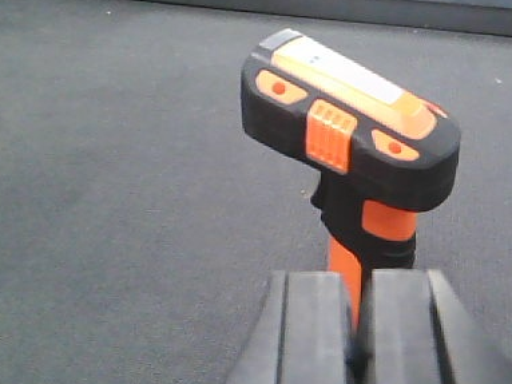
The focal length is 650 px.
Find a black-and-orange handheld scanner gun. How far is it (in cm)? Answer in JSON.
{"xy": [382, 146], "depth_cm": 28.3}
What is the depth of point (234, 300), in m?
0.426
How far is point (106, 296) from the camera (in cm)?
42.4
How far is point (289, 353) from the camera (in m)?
0.091
